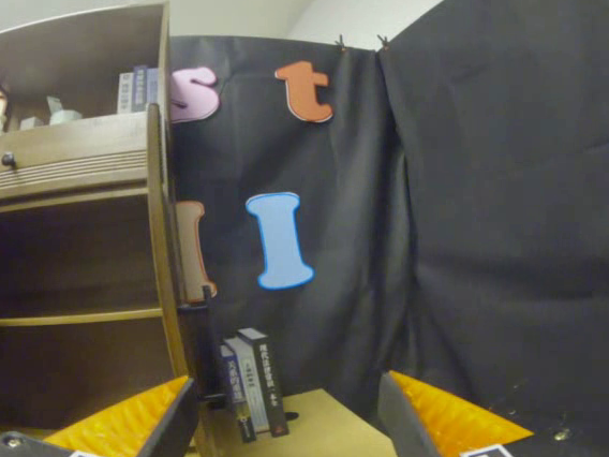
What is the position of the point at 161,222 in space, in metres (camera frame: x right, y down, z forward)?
(-0.109, -0.006, 0.247)

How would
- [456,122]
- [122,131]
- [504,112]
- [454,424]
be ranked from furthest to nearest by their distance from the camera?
[456,122], [504,112], [122,131], [454,424]

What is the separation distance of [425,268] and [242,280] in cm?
52.3

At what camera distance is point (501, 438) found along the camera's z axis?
7.9 cm

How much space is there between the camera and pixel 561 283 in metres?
0.572

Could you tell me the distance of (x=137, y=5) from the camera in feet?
1.841

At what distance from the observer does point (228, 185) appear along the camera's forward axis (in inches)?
36.36

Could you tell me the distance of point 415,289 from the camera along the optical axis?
0.980m

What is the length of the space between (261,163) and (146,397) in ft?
2.937

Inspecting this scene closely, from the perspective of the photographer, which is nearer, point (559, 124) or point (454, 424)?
point (454, 424)

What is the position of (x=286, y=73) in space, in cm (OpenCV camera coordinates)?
(-5.2, -58.8, 104.4)

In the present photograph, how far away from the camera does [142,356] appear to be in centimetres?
72.9

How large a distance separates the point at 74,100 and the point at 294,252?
81.2 centimetres

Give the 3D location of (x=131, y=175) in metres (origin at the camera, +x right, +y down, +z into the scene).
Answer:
(-0.252, -0.090, 0.453)

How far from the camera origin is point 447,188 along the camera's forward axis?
0.889 meters

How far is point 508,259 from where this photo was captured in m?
0.705

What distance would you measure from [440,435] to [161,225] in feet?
0.772

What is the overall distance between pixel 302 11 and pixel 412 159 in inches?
73.06

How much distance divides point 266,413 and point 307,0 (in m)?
2.578

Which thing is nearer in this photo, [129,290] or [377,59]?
[129,290]

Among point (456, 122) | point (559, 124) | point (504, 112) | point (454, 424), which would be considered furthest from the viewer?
point (456, 122)

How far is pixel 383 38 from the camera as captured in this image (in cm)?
121.7
